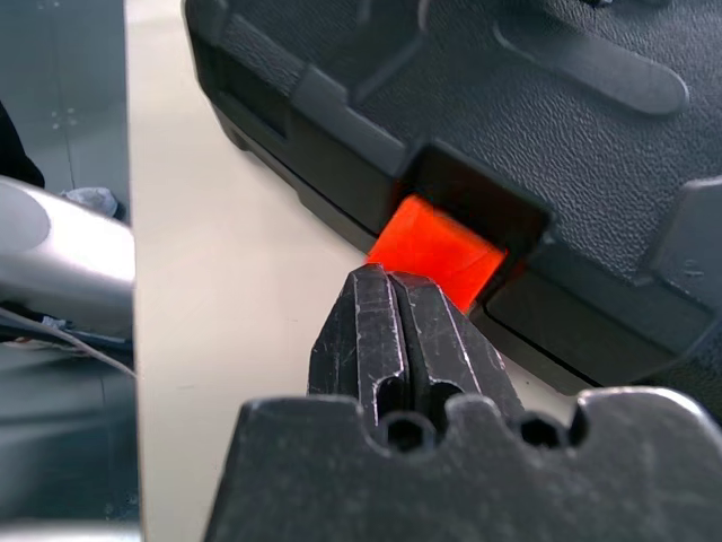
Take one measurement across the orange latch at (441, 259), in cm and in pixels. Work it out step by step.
Physical size ≈ 3.0 cm
Edge pixels: (386, 225), (484, 285)
Apparent size = √((484 - 386)² + (285 - 225)²) = 115 px
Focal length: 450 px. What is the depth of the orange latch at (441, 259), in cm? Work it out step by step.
Distance = focal length · physical size / apparent size = 450 · 3.0 / 115 = 11.7 cm
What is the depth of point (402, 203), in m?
0.12
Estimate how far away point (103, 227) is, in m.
0.35
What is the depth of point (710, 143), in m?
0.11
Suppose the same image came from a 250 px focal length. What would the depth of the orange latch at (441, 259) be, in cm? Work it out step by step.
Distance = focal length · physical size / apparent size = 250 · 3.0 / 115 = 6.5 cm
